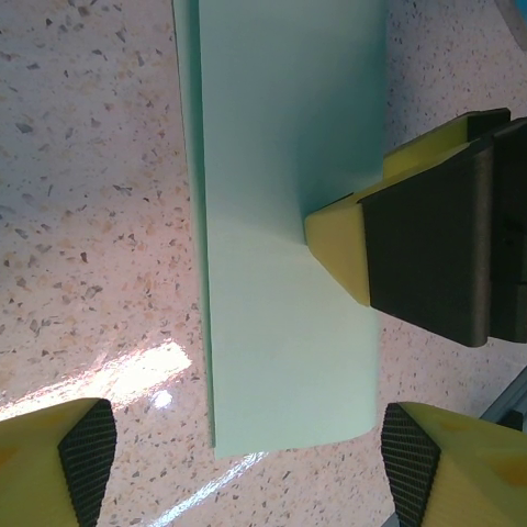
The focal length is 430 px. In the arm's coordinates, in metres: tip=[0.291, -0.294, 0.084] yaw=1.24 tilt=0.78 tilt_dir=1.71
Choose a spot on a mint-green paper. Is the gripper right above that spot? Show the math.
Mint-green paper: pixel (282, 76)
Going straight down, the gripper lands at: (108, 337)
Offset right in the picture ≈ 0.063 m
Offset up in the picture ≈ 0.094 m
Picture right, in the arm's axes = (cos(yaw), sin(yaw)) = (cos(1.24), sin(1.24)) = (0.325, 0.946)
Picture up, in the arm's axes = (-sin(yaw), cos(yaw)) = (-0.946, 0.325)
Move = offset right × picture right + offset up × picture up = 0.063 × (0.325, 0.946) + 0.094 × (-0.946, 0.325) = (-0.068, 0.090) m
Goal = tip + move = (0.291, -0.294) + (-0.068, 0.090) = (0.223, -0.204) m
Distance to move = √((-0.068)² + 0.090²) = 0.113 m
Lined up (within 0.02 m)? 0.113 ≥ 0.02, so no
